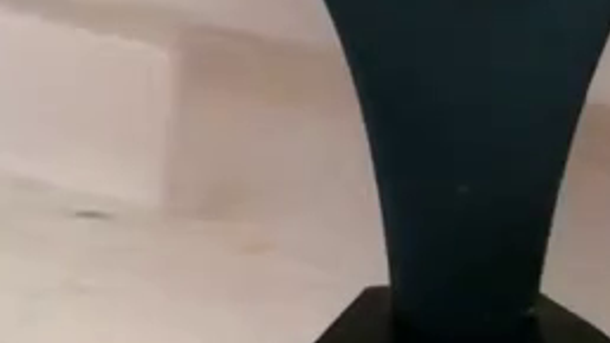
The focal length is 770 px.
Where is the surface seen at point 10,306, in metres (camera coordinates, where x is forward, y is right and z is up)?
(0.213, -0.078, -0.036)

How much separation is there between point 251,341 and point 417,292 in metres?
0.111

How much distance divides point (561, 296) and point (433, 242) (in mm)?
92

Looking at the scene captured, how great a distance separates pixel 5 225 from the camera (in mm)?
209

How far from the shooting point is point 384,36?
0.261 ft

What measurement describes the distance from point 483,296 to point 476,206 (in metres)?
0.011

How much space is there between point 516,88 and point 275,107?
104 millimetres

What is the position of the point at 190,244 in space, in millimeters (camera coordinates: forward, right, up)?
(193, -28, -18)

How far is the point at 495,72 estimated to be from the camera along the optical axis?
0.261 feet

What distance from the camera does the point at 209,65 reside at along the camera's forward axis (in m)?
0.183

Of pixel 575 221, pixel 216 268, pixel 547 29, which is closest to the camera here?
pixel 547 29

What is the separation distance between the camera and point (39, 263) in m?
0.208

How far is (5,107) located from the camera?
20.3cm

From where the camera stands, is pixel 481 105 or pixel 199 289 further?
pixel 199 289

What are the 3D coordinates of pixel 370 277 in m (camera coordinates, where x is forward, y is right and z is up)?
(0.179, 0.016, -0.025)

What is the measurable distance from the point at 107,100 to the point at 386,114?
0.126 meters

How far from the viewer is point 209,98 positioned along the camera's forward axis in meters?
0.185

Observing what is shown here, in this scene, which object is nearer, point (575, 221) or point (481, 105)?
point (481, 105)

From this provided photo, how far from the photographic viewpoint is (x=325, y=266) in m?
0.182

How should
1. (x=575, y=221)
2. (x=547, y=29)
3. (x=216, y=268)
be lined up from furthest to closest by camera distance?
(x=216, y=268)
(x=575, y=221)
(x=547, y=29)

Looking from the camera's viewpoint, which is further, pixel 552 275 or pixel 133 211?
pixel 133 211

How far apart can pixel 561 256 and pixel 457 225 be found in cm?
8.9

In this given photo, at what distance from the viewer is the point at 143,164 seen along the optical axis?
193 millimetres
